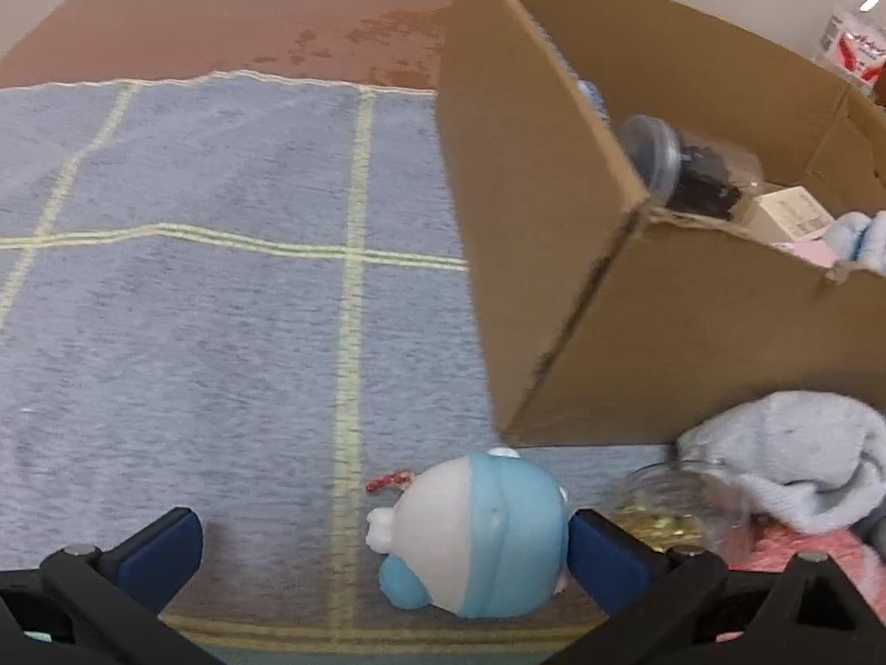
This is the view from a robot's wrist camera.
Prompt: Estimate depth: the cardboard box near (625,320).
a: 6.3 cm
b: 13.5 cm
Response: b

Prompt: The blue-and-white toy — how wide is it in reality?
a: 4.9 cm
b: 10.0 cm
c: 40.9 cm
d: 20.2 cm
Response: a

Prompt: What is the distance between the cardboard box near (625,320) and the blue-and-white toy near (474,541), measured point to point?
a: 1.8 cm
b: 6.6 cm
c: 12.7 cm
d: 3.4 cm
Response: b

